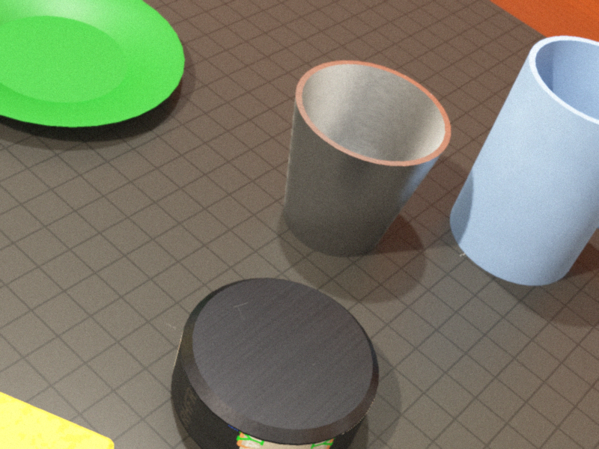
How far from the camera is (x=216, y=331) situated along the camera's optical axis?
15.72 inches

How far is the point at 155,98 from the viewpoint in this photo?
0.528m

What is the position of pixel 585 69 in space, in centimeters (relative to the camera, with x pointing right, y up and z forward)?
(14.8, 8.0, 50.1)

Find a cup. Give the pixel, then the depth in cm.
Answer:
[344, 182], 45.0 cm

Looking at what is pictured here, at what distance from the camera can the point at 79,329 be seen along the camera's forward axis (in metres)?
0.426

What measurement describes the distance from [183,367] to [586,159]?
212 mm

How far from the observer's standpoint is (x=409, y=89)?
0.489m

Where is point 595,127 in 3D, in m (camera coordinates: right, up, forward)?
(0.135, 0.044, 0.441)

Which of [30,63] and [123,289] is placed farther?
[30,63]

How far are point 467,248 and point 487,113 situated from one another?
0.135 metres

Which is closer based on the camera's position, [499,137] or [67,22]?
[499,137]

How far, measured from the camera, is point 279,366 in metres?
0.395

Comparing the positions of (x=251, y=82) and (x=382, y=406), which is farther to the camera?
(x=251, y=82)

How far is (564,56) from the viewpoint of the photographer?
0.495 m

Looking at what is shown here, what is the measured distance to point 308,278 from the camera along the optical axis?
1.579ft

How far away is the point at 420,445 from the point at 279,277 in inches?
4.25

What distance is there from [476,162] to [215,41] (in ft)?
0.625

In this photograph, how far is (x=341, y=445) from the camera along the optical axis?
395 mm
